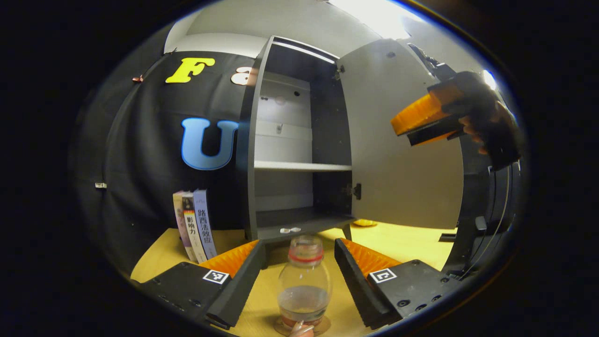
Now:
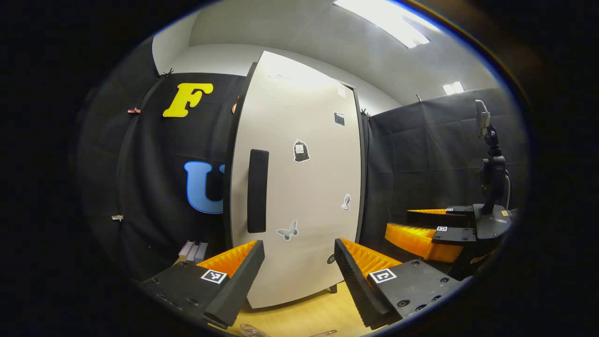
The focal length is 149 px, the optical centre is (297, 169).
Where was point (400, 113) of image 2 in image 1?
hidden
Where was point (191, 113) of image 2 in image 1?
[193, 80]
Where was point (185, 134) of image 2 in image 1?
[186, 96]
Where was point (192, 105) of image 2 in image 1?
[194, 73]
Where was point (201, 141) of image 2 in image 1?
[202, 102]
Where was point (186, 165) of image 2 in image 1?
[184, 122]
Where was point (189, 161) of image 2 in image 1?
[187, 118]
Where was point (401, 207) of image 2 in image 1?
hidden
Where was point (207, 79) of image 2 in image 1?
[209, 55]
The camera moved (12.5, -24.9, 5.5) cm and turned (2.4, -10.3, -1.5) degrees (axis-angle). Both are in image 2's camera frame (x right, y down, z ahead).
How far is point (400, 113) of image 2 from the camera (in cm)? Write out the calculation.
Match in image 1: hidden, so can't triangulate
Depth by eye ≈ 105.7 cm
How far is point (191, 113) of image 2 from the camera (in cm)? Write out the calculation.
Match in image 1: (193, 80)
Lens distortion: too large to triangulate
Depth by eye ≈ 69.0 cm
